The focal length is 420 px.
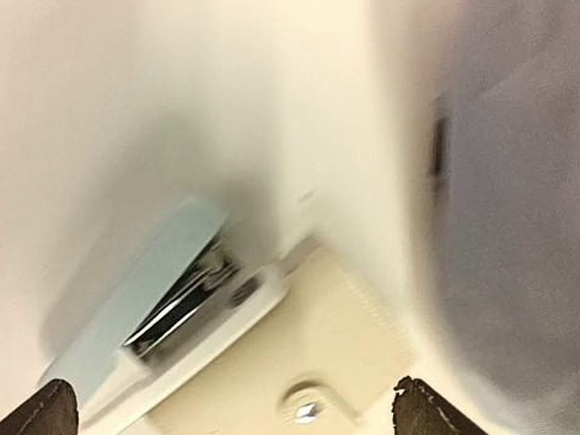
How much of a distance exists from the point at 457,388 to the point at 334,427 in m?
0.081

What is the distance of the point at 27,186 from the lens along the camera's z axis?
149 mm

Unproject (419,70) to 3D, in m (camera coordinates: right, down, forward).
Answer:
(0.064, -0.069, 0.187)

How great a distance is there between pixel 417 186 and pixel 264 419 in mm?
123

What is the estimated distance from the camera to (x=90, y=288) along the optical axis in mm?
158

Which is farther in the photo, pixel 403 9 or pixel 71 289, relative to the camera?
pixel 403 9

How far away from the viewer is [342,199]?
0.181 meters

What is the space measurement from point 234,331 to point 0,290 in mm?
104

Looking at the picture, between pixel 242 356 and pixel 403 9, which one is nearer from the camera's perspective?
pixel 242 356

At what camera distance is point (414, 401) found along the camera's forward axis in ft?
0.301

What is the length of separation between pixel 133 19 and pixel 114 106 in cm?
3.9

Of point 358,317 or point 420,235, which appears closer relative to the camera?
point 358,317

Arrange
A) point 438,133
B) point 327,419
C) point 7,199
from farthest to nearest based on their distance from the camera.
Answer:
point 438,133
point 327,419
point 7,199

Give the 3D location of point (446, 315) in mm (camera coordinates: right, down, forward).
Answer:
(80, 50, 200)

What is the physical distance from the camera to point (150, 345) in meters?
0.141

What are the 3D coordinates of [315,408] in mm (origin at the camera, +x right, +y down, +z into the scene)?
(12, 81, 166)

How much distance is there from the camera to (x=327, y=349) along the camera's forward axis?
0.548 feet

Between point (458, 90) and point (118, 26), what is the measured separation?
16.2 cm

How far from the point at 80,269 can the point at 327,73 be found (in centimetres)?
13.5

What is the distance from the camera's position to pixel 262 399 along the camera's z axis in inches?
6.33

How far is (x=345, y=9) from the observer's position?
0.578ft

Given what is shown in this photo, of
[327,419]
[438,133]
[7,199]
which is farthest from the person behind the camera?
[438,133]

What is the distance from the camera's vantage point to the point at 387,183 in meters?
0.186
